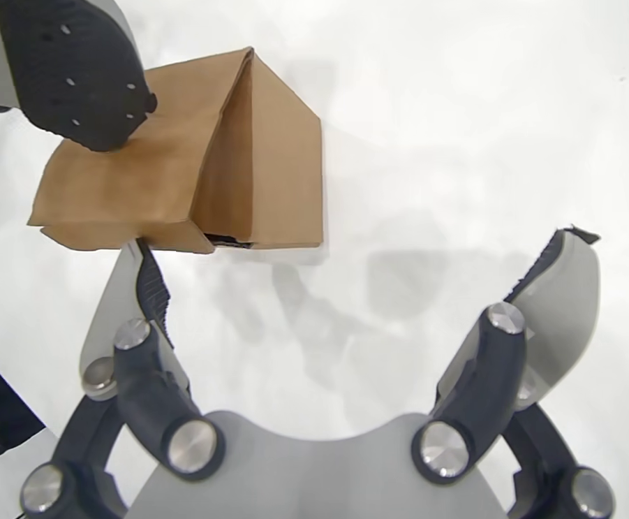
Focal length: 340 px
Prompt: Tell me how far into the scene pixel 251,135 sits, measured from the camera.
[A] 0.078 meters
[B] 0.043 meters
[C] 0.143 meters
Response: C

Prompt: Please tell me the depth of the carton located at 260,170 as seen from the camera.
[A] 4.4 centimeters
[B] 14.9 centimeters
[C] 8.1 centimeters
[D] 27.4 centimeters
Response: B

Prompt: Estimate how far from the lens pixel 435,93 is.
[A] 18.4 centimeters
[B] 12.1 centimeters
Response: A

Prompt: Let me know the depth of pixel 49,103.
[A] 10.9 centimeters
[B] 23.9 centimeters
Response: A

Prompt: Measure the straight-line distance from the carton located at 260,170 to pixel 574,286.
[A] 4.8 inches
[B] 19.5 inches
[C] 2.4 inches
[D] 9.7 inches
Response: A

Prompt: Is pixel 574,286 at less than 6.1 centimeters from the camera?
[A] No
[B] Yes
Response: A

